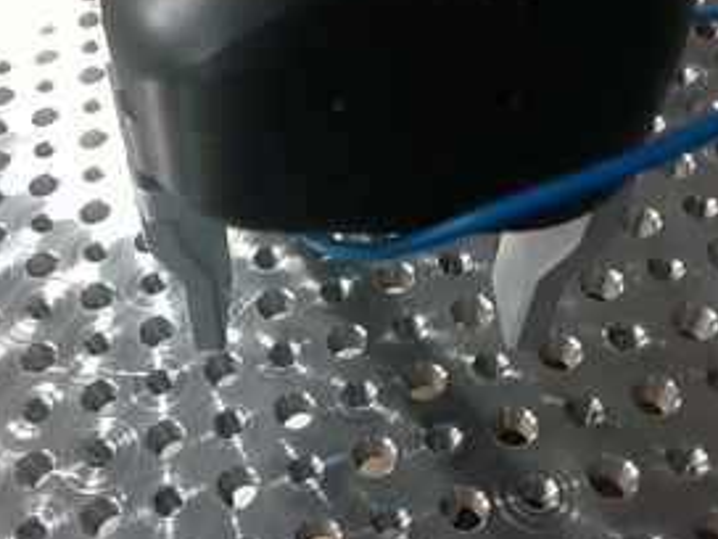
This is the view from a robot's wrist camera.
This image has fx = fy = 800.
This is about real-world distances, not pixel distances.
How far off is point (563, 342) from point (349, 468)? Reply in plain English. ~2.1 inches
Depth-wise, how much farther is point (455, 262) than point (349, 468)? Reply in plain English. That's about 1.1 inches.
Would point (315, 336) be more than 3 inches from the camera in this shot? yes
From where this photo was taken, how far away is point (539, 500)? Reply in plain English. 6.0 inches from the camera.
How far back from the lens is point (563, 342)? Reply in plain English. Estimated at 6.8 inches.
